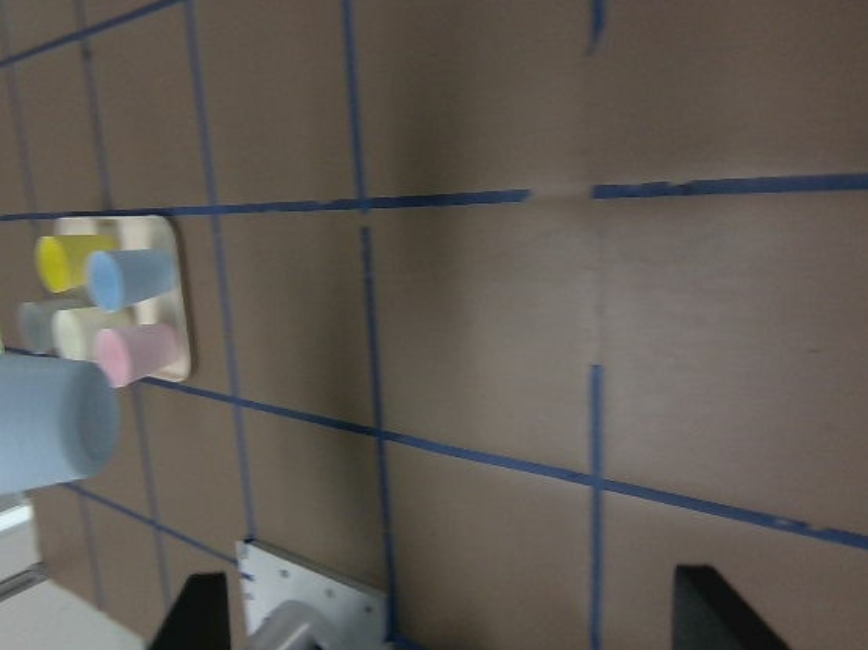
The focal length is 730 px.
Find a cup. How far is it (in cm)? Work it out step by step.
Pixel: (132, 353)
Edge pixels: (134, 326), (140, 377)
Span in pixels = √((140 - 134)² + (377 - 326)²) = 51 px
Real span ≈ 6.5 cm
Depth = focal length · real span / span in pixels = 730 · 6.5 / 51 = 93.0 cm
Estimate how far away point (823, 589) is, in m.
0.52
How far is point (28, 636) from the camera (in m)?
1.49
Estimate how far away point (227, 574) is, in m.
1.03
